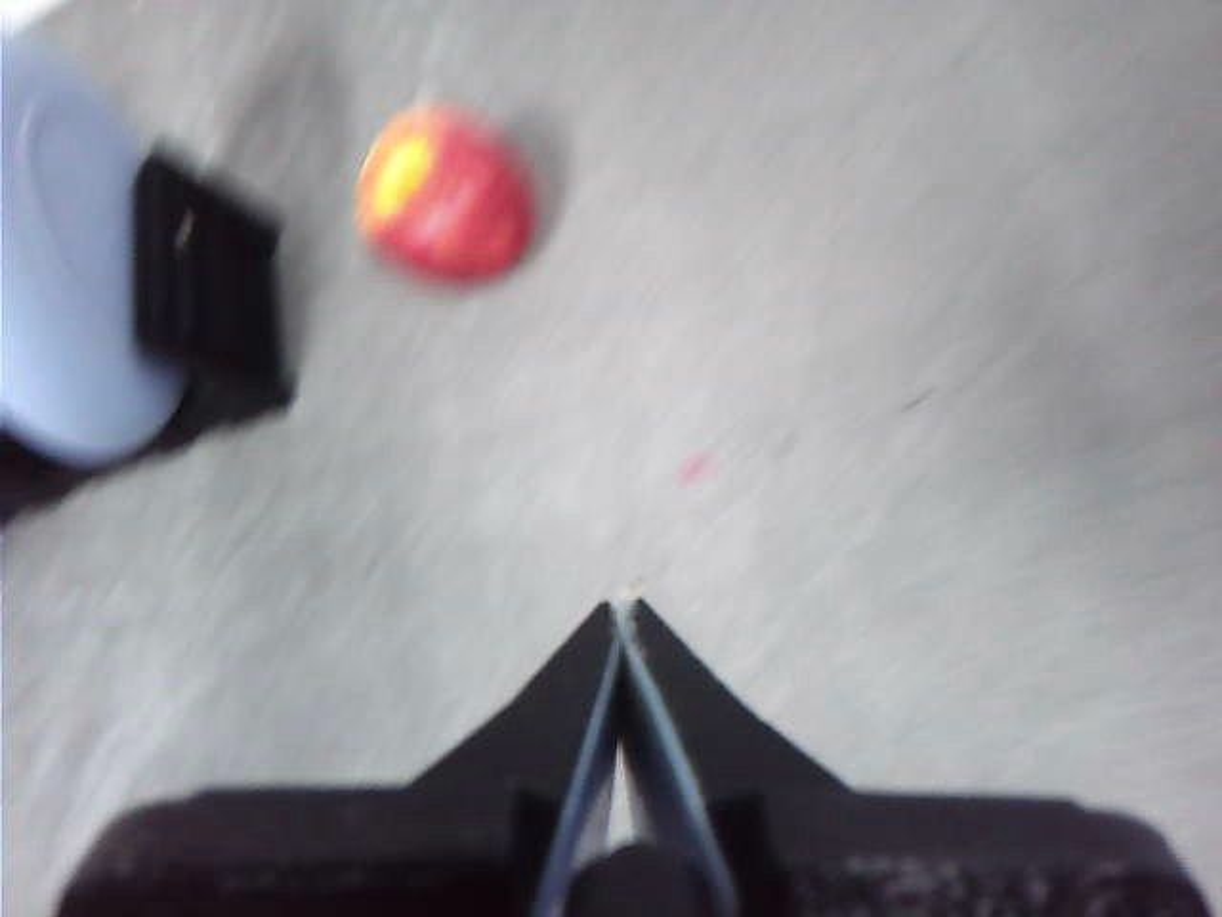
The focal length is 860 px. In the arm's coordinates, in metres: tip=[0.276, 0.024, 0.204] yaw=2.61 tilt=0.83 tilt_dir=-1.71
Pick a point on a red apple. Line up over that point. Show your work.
Red apple: at (443, 191)
Going straight down, the gripper lands at: (833, 722)
Error right in the picture: about -0.130 m
Error up in the picture: about 0.208 m
Picture right, in the arm's axes = (cos(yaw), sin(yaw)) = (cos(2.61), sin(2.61)) = (-0.862, 0.507)
Picture up, in the arm's axes = (-sin(yaw), cos(yaw)) = (-0.507, -0.862)
Move = error right * picture right + error up * picture up = -0.130 * (-0.862, 0.507) + 0.208 * (-0.507, -0.862) = (0.007, -0.245) m
Goal = tip + move = (0.276, 0.024) + (0.007, -0.245) = (0.283, -0.221) m
Distance to move = sqrt(0.007^2 + (-0.245)^2) = 0.245 m
Lined up to begin with (within 0.02 m)? 0.245 >= 0.02, so no
